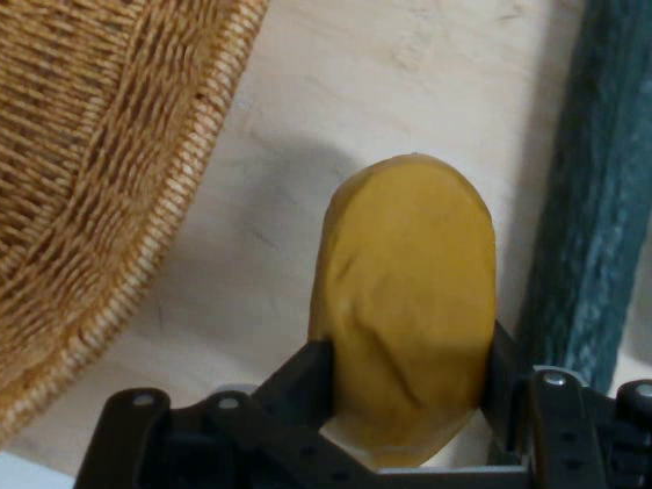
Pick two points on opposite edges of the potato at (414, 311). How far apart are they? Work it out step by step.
Actual span ≈ 4.7 cm
Edge pixels: (310, 311), (494, 311)
Span in pixels = 494 - 310 = 184 px
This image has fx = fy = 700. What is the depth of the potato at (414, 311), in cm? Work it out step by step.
Depth = focal length · actual span / span in pixels = 700 · 4.7 / 184 = 17.9 cm
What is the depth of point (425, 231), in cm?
17.7
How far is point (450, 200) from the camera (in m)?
0.181
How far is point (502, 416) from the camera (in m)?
0.162
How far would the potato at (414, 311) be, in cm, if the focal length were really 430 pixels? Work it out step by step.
Depth = focal length · actual span / span in pixels = 430 · 4.7 / 184 = 11.0 cm
